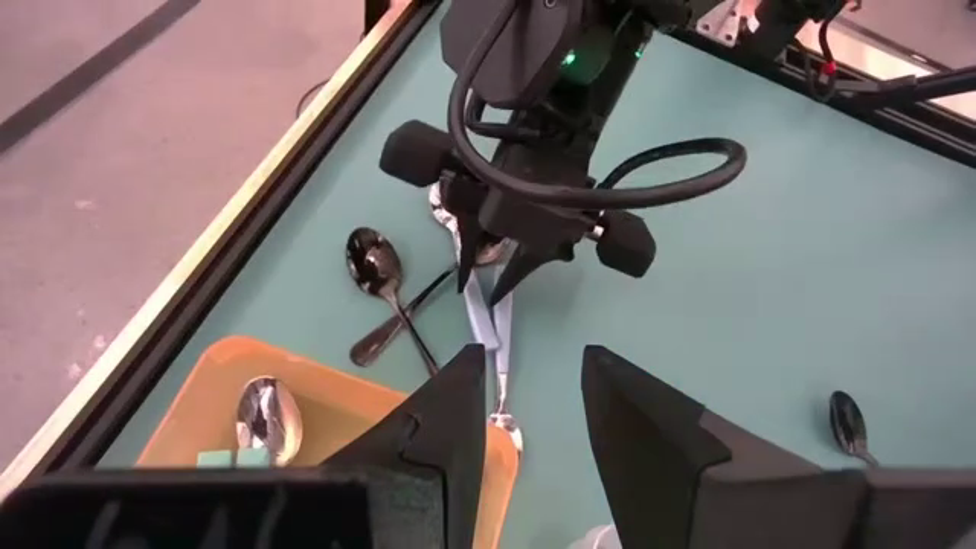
Tell me the end-effector-frame translation to the yellow tray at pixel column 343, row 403.
Answer: 10.5 centimeters to the left, 12.5 centimeters down, 17.0 centimeters forward
Tell me the end-effector-frame translation to the spoon at pixel column 269, row 417.
Answer: 14.7 centimeters to the left, 12.7 centimeters down, 15.7 centimeters forward
how far left-right is the thin dark handle at pixel column 368, row 349 relative to the hand
Answer: 10.0 centimeters to the left
How much more forward travel do the fingers need to be level with the thin dark handle at pixel column 368, row 349?
Answer: 21.9 centimeters
